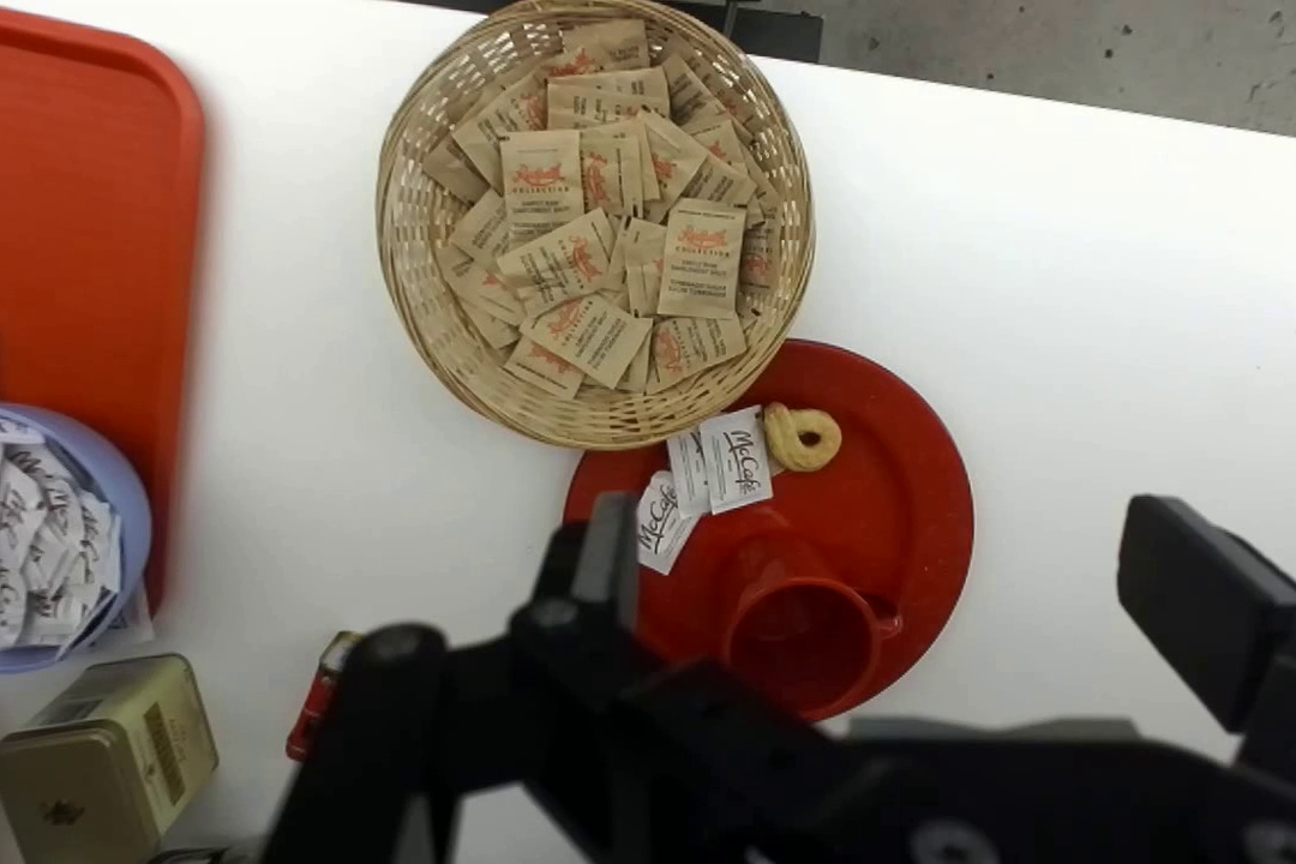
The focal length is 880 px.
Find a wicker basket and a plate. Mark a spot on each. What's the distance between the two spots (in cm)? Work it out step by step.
Wicker basket: pixel (598, 421), depth: about 45.2 cm
Plate: pixel (881, 508), depth: about 54.2 cm
Gap in the image plane: about 17.1 cm
Depth gap = 54.2 - 45.2 = 9.0 cm
Total distance = sqrt(gap in the image plane^2 + depth gap^2) = sqrt(17.1^2 + 9.0^2) = 19.3 cm
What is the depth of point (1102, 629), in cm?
59.1
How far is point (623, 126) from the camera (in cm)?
42.0
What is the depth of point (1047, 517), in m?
0.567
